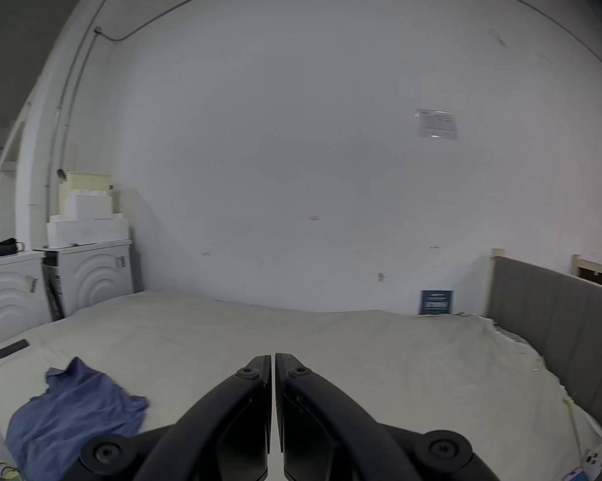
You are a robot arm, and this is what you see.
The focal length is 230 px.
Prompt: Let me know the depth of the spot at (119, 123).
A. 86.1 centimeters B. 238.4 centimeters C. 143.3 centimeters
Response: C

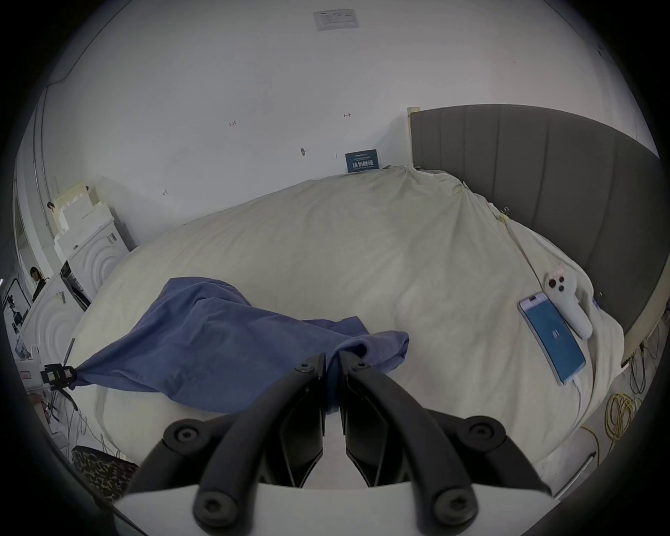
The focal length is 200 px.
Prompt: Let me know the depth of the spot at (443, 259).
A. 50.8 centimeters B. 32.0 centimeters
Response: B

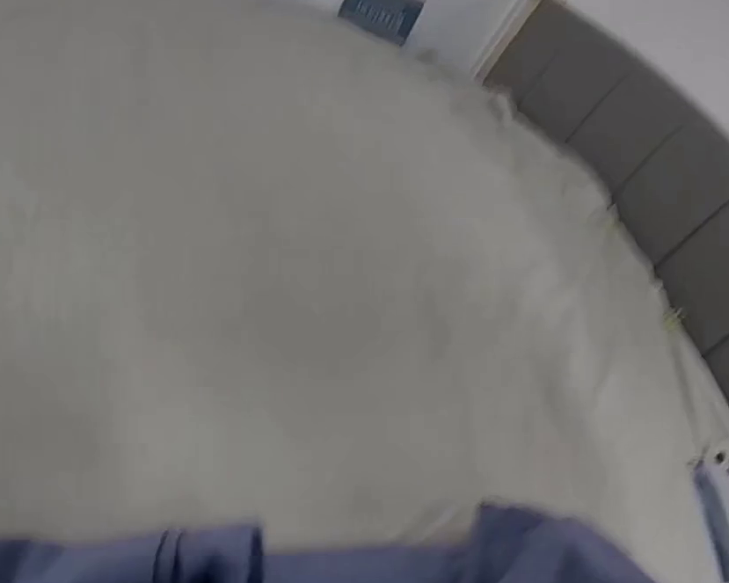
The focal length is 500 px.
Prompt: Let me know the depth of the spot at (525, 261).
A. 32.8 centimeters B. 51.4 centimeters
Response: B

